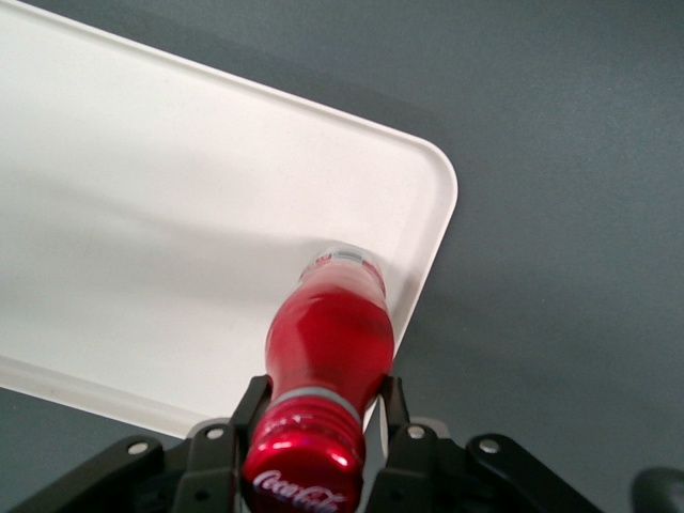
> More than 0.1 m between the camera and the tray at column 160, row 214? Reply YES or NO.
YES.
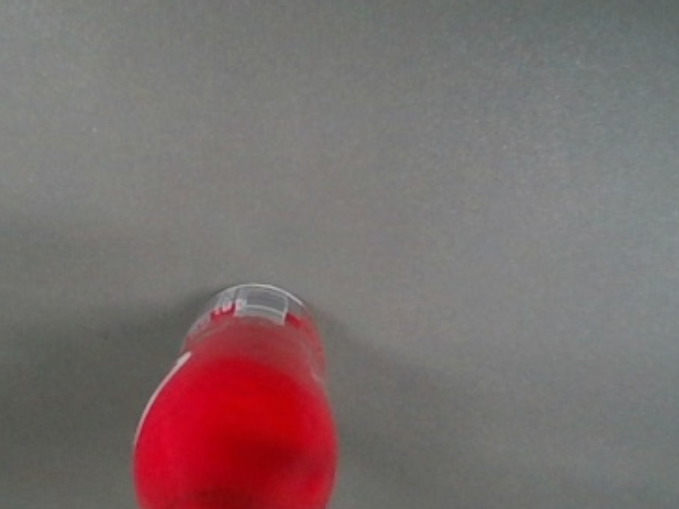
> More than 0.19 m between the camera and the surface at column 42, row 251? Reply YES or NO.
YES.
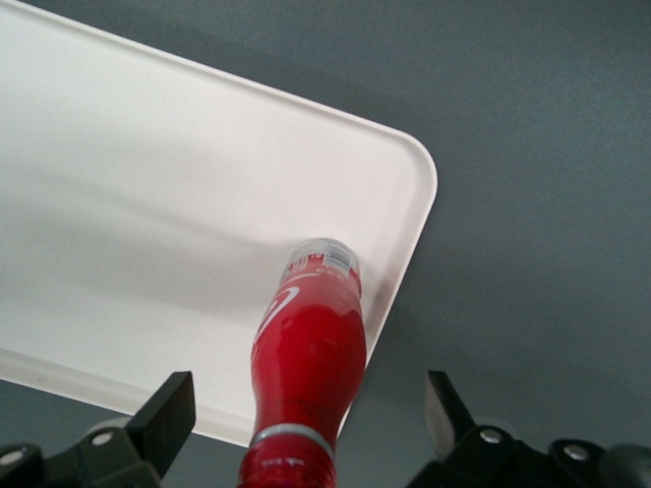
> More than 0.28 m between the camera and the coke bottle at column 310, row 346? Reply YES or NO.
NO.
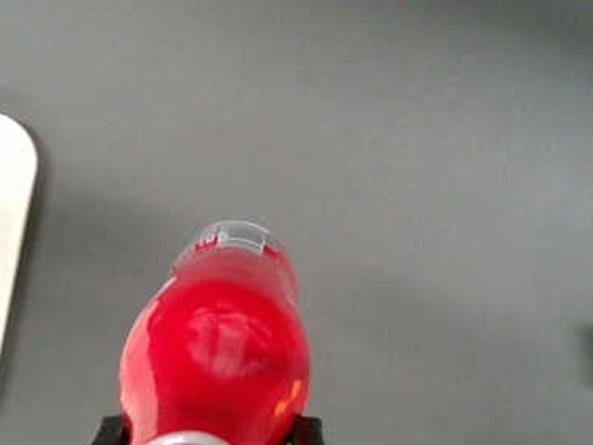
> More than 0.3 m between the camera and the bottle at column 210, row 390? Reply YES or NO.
NO.
